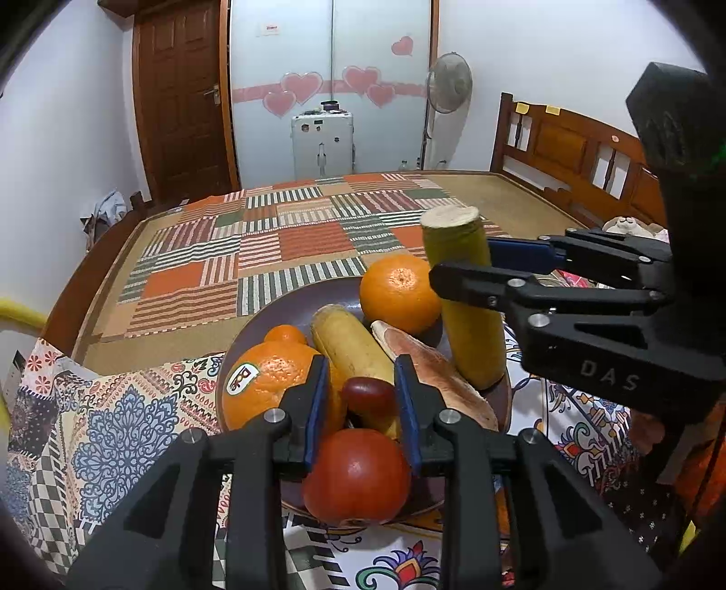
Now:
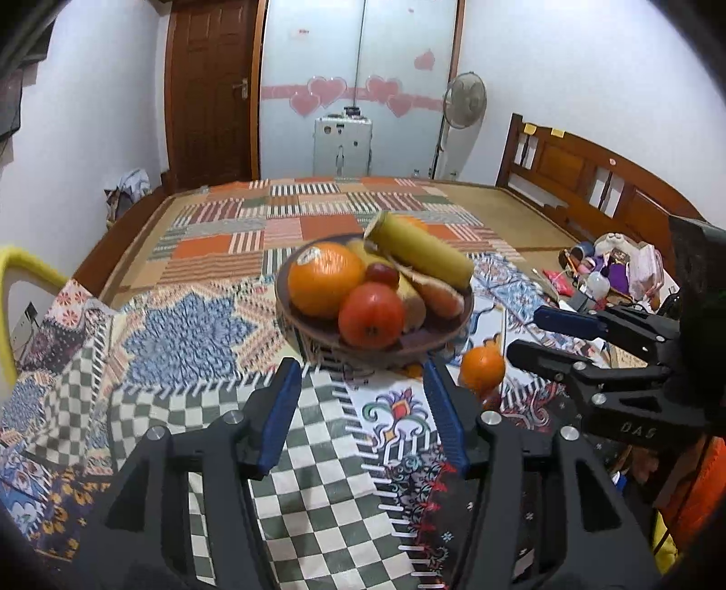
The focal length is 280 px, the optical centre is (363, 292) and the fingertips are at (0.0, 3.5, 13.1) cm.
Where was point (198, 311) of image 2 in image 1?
[139, 419]
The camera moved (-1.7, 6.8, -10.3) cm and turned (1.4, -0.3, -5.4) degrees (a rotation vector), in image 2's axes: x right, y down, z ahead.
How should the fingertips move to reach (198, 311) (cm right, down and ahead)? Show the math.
In image 1: (139, 419)
Lens distortion: too large to triangulate
Estimated depth ~ 25.2 cm
Right of the camera ~ -17.0 cm
Down from the camera ~ 1.9 cm
Offset = (right, down, depth) - fingertips = (-17.0, 1.9, 25.2) - (0.0, 3.5, 13.1) = (-17.0, -1.6, 12.1) cm
Between the fingers? no
